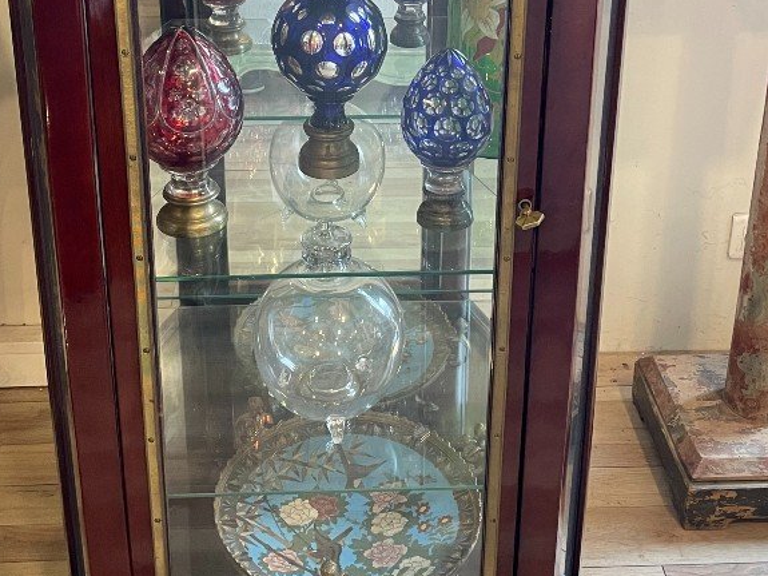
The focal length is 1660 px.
Query: How far does the camera sit from pixel (90, 324), in metres? Round it. Reply in plain English.
Result: Pixel (90, 324) has a depth from the camera of 2.0 m.
Query: Give me the range from the camera to the cloisonné plate at (350, 515). (Unit: metres) Round it. Reply in plain English.
Result: The camera is separated from the cloisonné plate at (350, 515) by 2.2 m.
Query: Where along the depth axis is pixel (500, 500), counting from the camera, in metres? Round it. Reply in plain English.
Result: In camera coordinates, pixel (500, 500) has a depth of 2.1 m.
Query: Can you tell if the mahogany display cabinet at (313, 16) is more than 0.8 m away from the camera? Yes or no?
Result: yes
Query: Let me know whether pixel (405, 541) is farther from the camera than 5 m. Yes or no?
Result: no
Query: Give me the depth of pixel (513, 492). (Unit: metres) Round it. Reply in plain English.
Result: In this image, the depth of pixel (513, 492) is roughly 2.1 m.
